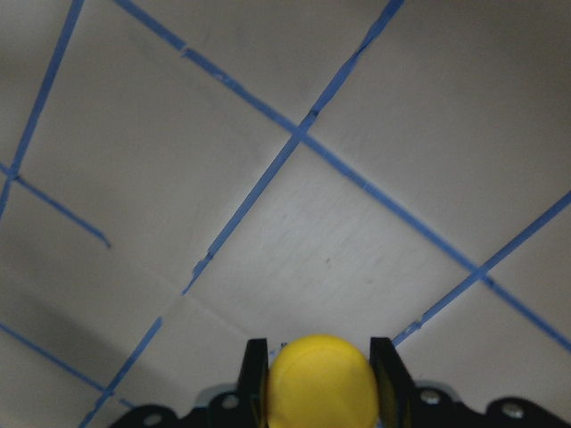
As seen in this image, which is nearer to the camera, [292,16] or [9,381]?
[292,16]

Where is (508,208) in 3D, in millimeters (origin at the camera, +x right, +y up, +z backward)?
(218, 6, -409)

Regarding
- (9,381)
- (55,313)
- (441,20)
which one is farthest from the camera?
(9,381)

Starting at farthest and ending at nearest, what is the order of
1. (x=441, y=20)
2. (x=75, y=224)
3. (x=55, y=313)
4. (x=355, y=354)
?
(x=55, y=313)
(x=75, y=224)
(x=441, y=20)
(x=355, y=354)

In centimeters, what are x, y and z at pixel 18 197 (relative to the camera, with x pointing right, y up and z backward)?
(-32.2, 2.0, -49.5)

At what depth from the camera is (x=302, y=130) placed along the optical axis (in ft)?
1.336

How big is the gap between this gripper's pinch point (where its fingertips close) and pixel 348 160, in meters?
0.281

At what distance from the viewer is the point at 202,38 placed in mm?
384

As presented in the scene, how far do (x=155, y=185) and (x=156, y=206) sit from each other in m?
0.025

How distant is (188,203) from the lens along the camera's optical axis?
0.462m

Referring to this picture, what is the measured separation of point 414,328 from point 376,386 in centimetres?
37.0

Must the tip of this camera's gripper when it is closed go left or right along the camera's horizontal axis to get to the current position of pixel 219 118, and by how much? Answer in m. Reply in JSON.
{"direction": "left", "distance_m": 0.079}

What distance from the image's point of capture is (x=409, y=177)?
411mm

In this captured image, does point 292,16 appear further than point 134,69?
No

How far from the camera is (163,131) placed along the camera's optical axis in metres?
0.430

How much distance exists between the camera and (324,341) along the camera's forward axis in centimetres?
15.1

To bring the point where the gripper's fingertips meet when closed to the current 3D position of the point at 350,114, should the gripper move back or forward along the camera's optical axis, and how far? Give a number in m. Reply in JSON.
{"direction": "forward", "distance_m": 0.234}

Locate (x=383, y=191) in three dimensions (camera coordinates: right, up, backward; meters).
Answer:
(0.097, 0.023, -0.421)

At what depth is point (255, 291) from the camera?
50.0cm

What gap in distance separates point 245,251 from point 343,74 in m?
0.220

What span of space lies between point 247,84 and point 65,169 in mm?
236

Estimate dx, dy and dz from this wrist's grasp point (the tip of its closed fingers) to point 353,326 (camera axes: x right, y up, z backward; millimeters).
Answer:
(68, -78, -340)

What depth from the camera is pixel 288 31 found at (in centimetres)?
37.0

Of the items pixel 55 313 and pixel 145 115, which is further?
pixel 55 313

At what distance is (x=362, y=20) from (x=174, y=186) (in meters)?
0.253

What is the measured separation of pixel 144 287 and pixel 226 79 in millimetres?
283

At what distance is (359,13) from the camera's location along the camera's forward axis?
35.6 centimetres
